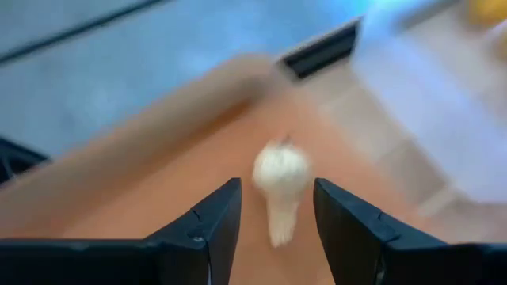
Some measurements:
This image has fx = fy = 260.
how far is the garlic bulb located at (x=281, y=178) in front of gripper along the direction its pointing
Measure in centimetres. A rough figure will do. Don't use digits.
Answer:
Six centimetres
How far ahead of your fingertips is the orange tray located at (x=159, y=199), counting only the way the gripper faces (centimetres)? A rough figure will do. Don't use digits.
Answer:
Seven centimetres
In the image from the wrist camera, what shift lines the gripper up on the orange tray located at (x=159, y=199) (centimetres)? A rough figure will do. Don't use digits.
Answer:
Eight centimetres left, five centimetres down
